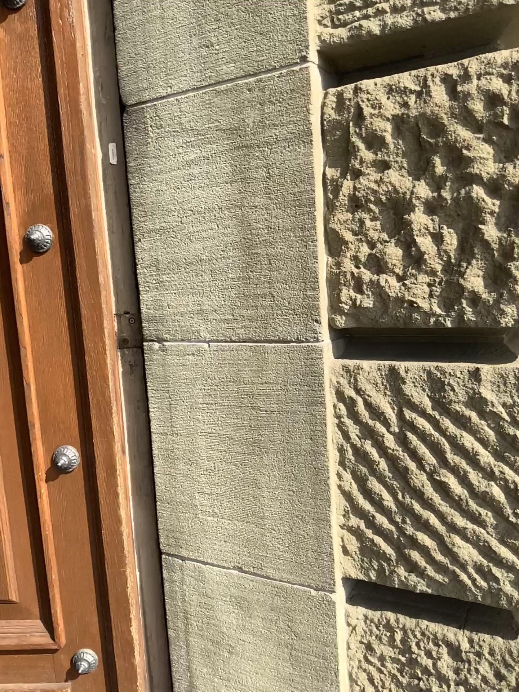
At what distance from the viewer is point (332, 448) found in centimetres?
114

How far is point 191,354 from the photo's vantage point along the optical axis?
125 cm

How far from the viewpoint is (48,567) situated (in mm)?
1408

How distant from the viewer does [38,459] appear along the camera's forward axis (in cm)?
138

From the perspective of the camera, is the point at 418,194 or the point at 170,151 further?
the point at 170,151

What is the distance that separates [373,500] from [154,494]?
1.73 feet

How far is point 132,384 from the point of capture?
1.39 metres

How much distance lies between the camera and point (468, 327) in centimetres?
100

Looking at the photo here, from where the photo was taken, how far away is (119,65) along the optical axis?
124 centimetres

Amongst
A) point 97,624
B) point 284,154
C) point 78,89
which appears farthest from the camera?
point 97,624

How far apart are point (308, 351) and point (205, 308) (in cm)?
25

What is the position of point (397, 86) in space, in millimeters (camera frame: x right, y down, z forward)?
(239, -432, 992)

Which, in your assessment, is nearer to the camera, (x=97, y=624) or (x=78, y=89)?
(x=78, y=89)

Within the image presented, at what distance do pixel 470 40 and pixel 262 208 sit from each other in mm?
462

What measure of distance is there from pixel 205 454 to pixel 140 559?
37 centimetres

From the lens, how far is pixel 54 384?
4.47ft

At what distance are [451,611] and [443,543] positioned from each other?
171 mm

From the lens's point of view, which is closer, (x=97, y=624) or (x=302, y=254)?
(x=302, y=254)

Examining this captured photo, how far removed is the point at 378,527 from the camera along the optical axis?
1119 millimetres

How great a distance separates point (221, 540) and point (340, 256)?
67cm

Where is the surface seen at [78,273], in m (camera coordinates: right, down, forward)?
(-0.40, -0.15, 1.29)

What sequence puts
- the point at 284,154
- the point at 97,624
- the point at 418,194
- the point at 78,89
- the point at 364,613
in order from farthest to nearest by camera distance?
the point at 97,624 → the point at 78,89 → the point at 364,613 → the point at 284,154 → the point at 418,194

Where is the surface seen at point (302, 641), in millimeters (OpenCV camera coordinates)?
(93, 634, 1213)
